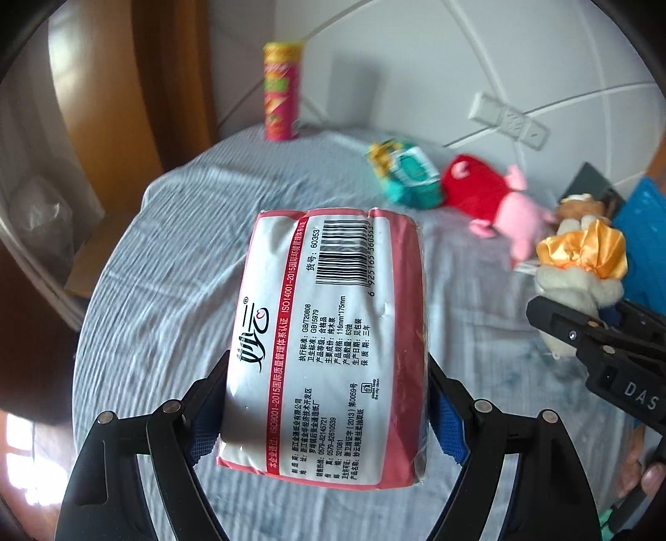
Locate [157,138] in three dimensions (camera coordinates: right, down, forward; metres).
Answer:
(-0.376, -0.319, 0.405)

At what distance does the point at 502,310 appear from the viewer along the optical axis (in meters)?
0.281

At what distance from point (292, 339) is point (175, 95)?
1.885 feet

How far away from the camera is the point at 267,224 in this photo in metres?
0.106

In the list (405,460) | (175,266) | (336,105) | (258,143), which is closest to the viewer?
(405,460)

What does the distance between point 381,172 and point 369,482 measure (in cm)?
39.2

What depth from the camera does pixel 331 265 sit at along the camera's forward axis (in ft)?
0.305

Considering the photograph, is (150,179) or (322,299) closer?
(322,299)

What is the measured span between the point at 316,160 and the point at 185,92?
0.328 metres

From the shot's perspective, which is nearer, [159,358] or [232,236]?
[159,358]

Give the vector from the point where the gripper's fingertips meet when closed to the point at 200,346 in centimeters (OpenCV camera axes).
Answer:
(-12.7, 2.8, 9.5)

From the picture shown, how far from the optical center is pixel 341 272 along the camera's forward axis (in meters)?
0.091

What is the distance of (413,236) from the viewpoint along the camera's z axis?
0.100m

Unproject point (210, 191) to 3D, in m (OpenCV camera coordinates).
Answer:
(-0.181, -0.141, 0.347)

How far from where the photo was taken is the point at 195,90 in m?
0.352

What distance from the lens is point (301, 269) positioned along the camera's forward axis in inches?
3.70

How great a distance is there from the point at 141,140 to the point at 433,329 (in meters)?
0.649

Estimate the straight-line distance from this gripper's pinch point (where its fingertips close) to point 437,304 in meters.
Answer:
0.194

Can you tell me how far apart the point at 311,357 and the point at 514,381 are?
0.936 feet

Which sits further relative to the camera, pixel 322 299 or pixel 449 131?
pixel 449 131

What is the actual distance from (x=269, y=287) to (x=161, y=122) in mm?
572

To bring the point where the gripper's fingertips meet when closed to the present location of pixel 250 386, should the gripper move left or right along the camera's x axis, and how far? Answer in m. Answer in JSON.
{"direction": "left", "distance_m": 0.027}

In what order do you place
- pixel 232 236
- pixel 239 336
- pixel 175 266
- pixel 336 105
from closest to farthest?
1. pixel 239 336
2. pixel 175 266
3. pixel 232 236
4. pixel 336 105

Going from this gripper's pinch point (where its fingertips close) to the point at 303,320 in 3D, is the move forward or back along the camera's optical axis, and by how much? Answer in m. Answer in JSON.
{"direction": "back", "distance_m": 0.043}

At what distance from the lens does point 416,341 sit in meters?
0.084

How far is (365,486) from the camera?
0.066 meters

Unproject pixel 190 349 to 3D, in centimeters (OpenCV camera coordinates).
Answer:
(-13.7, 6.5, 22.2)
